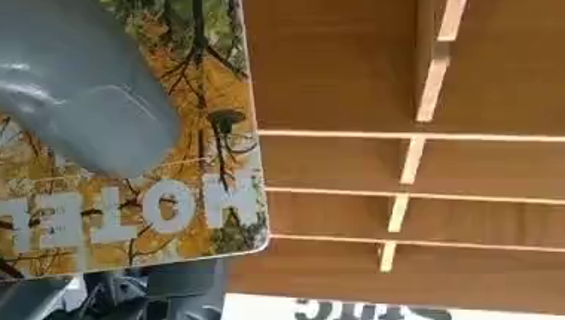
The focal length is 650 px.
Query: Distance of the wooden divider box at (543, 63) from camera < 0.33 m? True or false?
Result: True.
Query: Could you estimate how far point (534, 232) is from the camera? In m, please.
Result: 0.222 m.
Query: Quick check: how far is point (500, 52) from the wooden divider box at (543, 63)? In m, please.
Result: 0.011 m.
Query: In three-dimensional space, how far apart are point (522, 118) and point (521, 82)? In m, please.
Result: 0.010 m.
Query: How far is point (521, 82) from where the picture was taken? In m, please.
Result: 0.183 m.
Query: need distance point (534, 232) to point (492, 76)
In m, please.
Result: 0.064 m.
